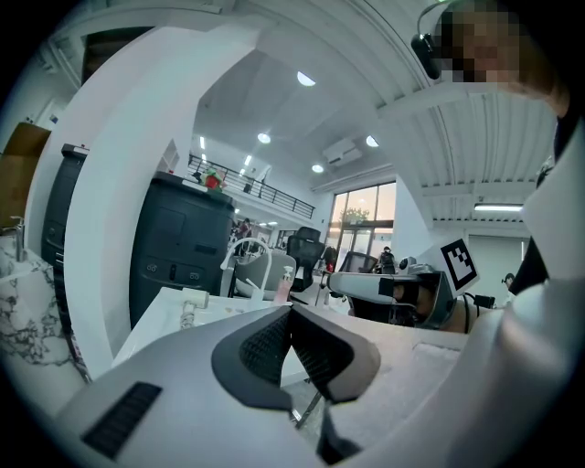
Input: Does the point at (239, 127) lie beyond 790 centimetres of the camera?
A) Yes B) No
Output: B
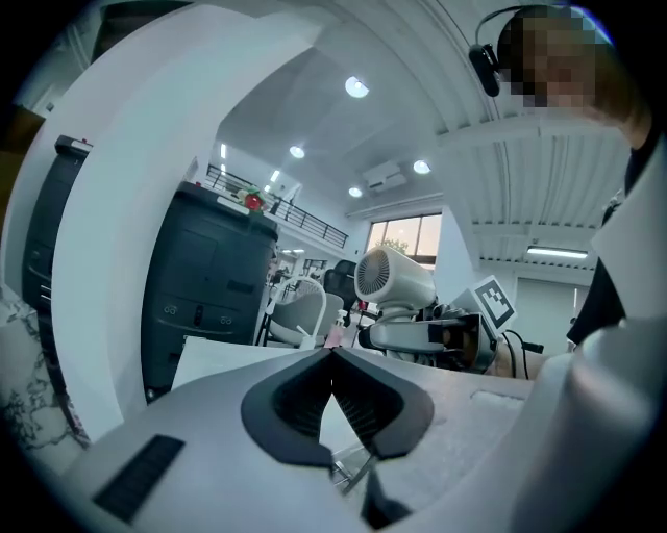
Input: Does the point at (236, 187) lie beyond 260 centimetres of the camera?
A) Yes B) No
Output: A
